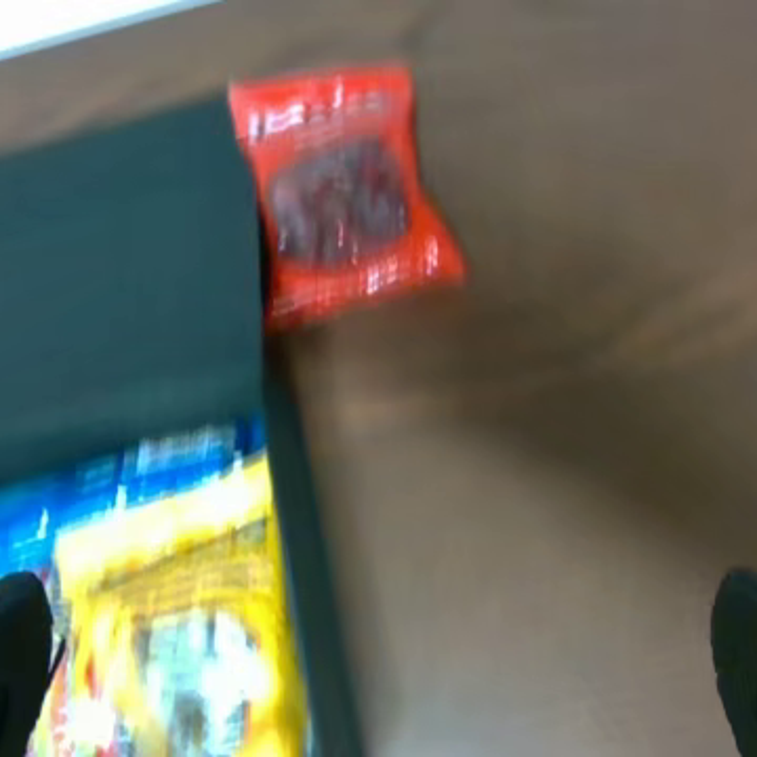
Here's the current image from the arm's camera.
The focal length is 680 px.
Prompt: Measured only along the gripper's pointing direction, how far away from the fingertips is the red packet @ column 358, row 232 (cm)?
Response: 30.4 cm

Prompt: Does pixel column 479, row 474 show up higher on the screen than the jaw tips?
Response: yes

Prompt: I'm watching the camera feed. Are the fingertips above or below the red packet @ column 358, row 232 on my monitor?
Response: below

